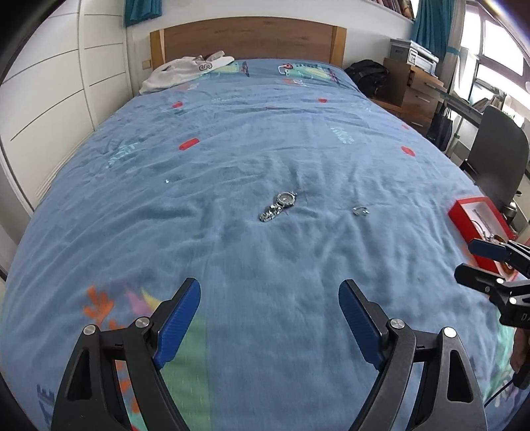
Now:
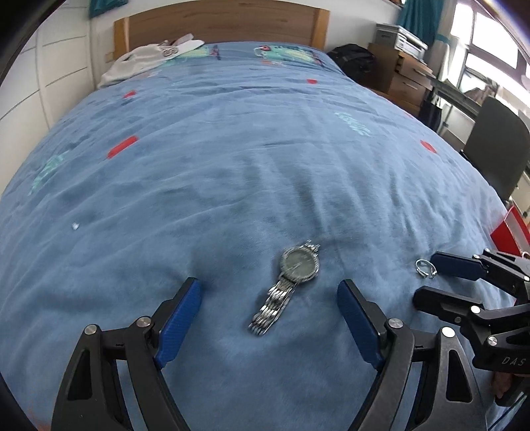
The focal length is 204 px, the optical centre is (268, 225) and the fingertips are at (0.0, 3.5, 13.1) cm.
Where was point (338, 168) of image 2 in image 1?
[316, 162]
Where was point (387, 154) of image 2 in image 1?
[358, 155]
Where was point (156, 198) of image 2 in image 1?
[218, 170]
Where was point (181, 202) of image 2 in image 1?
[232, 172]
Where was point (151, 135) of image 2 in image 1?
[208, 139]
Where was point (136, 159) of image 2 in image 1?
[201, 152]
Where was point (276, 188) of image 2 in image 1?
[279, 169]
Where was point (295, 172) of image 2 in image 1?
[290, 162]
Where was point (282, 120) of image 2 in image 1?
[290, 134]
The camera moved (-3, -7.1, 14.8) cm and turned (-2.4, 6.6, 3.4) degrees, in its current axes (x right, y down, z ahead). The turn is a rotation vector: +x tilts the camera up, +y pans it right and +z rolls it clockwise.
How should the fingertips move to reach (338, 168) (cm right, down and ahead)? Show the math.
In image 1: (316, 162)
Lens distortion: small
With the camera's turn undone = (316, 162) rotated by (2.4, -6.6, -3.4) degrees = (288, 152)
Parallax in x = 288 − 338 = -50 px
Pixels from centre = 288 − 268 = 20 px
Depth = (focal length × move right − pixels from centre × move ahead) ÷ parallax = (204 × (-3) − 20 × 14.8) ÷ (-50) = (-612 − 296) ÷ (-50) = -908 ÷ (-50) = 18.2 cm
Right of the camera ≈ 6.6 cm
Down from the camera ≈ -5.5 cm
Offset = (right, down, depth) − fingertips = (6.6, -5.5, 18.2) − (0.0, 3.5, 13.1) = (6.6, -9.0, 5.1) cm
Is that point where the fingertips would close? no
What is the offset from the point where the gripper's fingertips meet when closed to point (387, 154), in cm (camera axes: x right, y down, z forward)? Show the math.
In image 1: (358, 155)
Lens distortion: too large to triangulate
Depth ≈ 23.1 cm
Right of the camera ≈ 16.0 cm
Down from the camera ≈ -9.7 cm
Offset = (right, down, depth) − fingertips = (16.0, -9.7, 23.1) − (0.0, 3.5, 13.1) = (16.0, -13.2, 10.0) cm
Is that point where the fingertips would close? no
